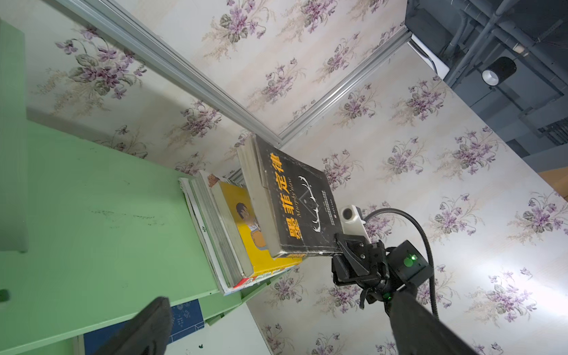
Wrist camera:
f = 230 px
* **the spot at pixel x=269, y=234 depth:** 25.7 cm
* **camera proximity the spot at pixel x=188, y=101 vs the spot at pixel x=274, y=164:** the spot at pixel x=274, y=164
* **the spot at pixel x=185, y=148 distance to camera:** 64.0 cm
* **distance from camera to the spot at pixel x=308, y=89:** 74.3 cm
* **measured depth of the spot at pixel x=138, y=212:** 26.9 cm
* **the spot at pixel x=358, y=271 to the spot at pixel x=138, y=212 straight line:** 35.0 cm
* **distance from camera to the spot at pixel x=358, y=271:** 40.0 cm
